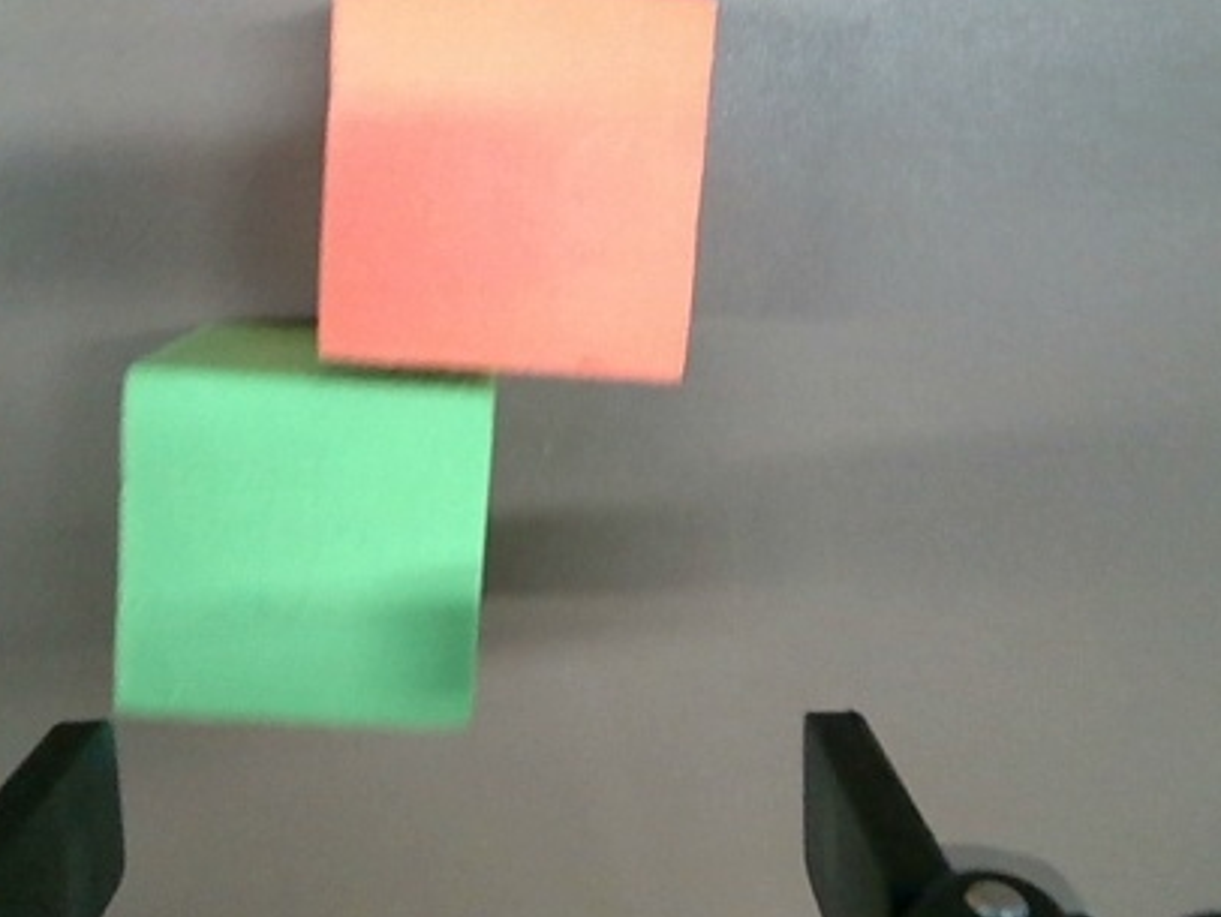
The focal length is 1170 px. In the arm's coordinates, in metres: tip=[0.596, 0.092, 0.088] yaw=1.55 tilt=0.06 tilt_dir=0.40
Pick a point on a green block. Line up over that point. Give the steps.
Green block: pixel (305, 533)
Where the gripper would land: (471, 636)
Offset right in the picture ≈ -0.026 m
Offset up in the picture ≈ 0.018 m
Picture right, in the arm's axes = (cos(yaw), sin(yaw)) = (cos(1.55), sin(1.55)) = (0.021, 1.000)
Picture up, in the arm's axes = (-sin(yaw), cos(yaw)) = (-1.000, 0.021)
Move = offset right × picture right + offset up × picture up = -0.026 × (0.021, 1.000) + 0.018 × (-1.000, 0.021) = (-0.019, -0.026) m
Goal = tip + move = (0.596, 0.092) + (-0.019, -0.026) = (0.577, 0.066) m
Length of the move = √((-0.019)² + (-0.026)²) = 0.032 m
Already lined up (within 0.02 m)? 0.032 ≥ 0.02, so no
